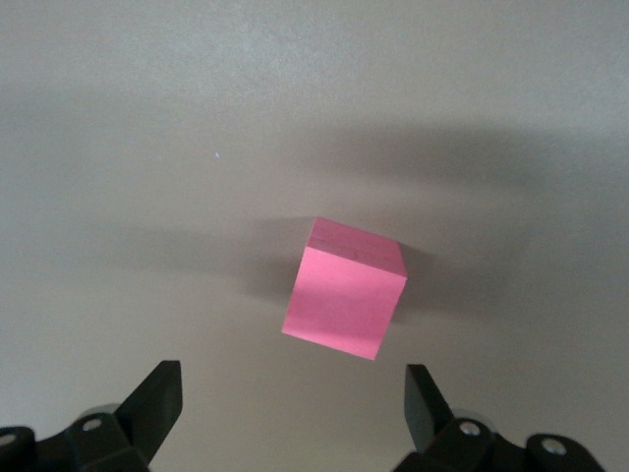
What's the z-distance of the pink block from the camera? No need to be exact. approx. 0.22 m
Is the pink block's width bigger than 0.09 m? nope
